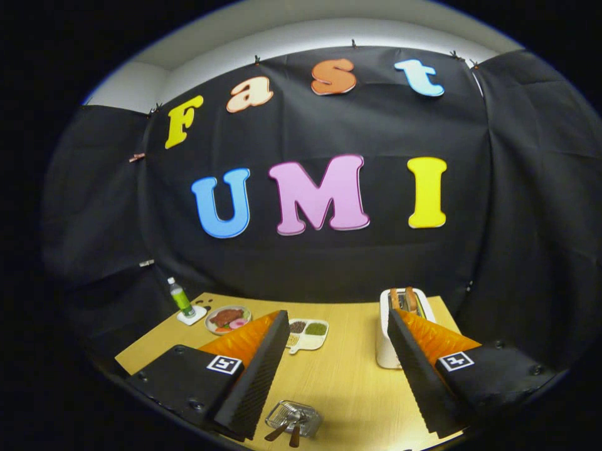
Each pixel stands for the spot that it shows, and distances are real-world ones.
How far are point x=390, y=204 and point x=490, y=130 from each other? 59.0 centimeters
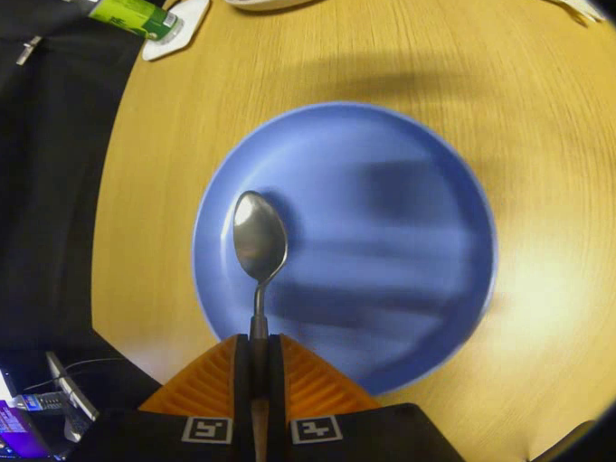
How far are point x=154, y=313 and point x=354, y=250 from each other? 23.7 centimeters
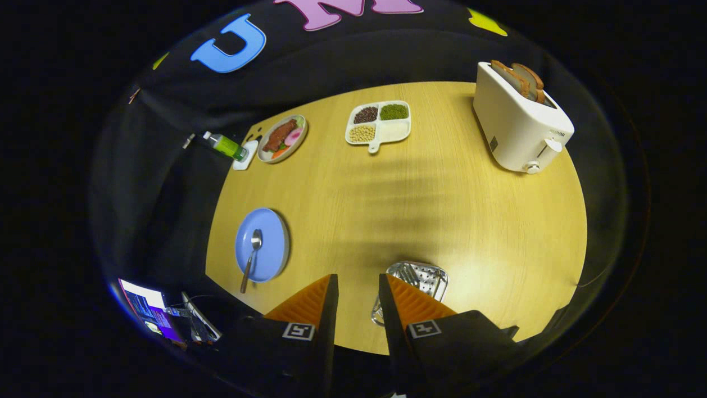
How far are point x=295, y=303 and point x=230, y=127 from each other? 107.7 centimeters
